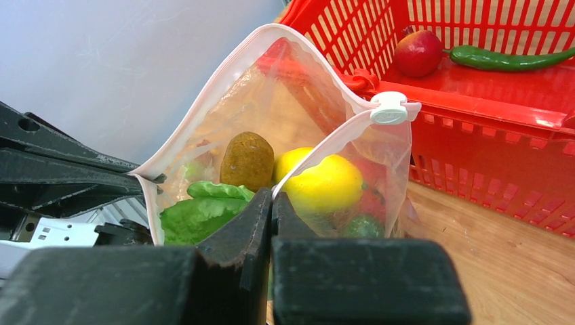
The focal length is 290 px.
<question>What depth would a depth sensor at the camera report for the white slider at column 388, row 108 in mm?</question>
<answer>136</answer>
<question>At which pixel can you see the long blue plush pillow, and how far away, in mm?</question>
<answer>Not found</answer>
